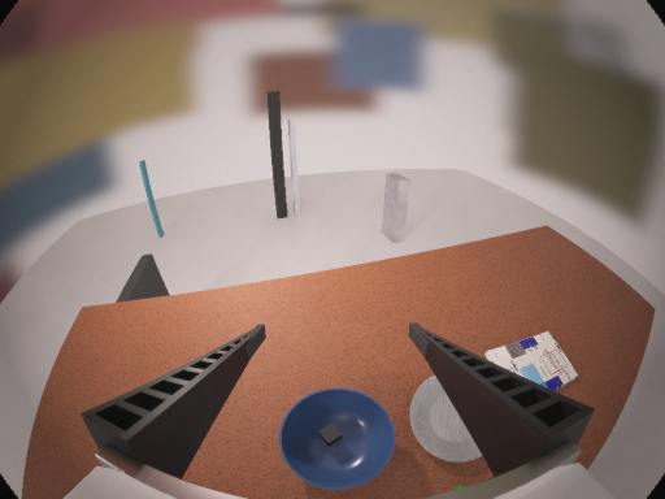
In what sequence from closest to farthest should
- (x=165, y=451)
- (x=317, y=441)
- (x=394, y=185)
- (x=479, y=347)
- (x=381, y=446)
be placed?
(x=165, y=451)
(x=381, y=446)
(x=317, y=441)
(x=479, y=347)
(x=394, y=185)

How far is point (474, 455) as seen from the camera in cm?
21.1

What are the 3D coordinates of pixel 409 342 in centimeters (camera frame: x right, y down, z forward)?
(14.0, 16.8, 41.5)

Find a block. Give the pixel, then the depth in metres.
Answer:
[330,434], 0.257 metres

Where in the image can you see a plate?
(440, 424)

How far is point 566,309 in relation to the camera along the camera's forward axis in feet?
1.405

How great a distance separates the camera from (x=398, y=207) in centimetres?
212.1

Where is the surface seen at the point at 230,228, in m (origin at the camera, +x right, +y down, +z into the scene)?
(-1.145, -0.241, 2.635)

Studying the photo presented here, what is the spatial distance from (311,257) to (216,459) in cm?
189.7

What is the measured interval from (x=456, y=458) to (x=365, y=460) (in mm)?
121

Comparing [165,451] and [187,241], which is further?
[187,241]

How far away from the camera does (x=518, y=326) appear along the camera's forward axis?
16.31 inches

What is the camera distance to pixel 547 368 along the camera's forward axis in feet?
0.998

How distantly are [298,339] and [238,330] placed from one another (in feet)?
0.393

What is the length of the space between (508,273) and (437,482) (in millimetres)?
568

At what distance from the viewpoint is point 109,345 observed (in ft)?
1.179

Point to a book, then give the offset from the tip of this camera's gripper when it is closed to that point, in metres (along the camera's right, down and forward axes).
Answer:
(535, 360), offset (0.379, 0.157, 0.176)

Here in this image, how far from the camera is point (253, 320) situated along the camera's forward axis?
1.523 ft

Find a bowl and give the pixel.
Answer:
[348,452]

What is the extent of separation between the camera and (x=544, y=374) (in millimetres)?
295

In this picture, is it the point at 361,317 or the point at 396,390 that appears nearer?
the point at 396,390
